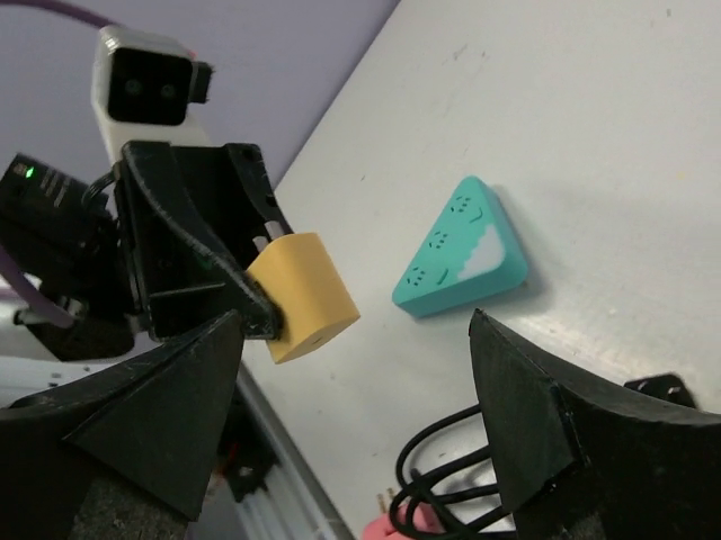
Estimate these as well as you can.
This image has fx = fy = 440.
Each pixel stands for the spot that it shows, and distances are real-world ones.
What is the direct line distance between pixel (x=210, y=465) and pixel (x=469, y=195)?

361 mm

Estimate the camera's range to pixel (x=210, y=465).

121 mm

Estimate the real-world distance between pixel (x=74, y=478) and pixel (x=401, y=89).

674 mm

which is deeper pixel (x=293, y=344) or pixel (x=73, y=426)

pixel (x=293, y=344)

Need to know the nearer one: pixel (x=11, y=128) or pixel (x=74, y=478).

pixel (x=74, y=478)

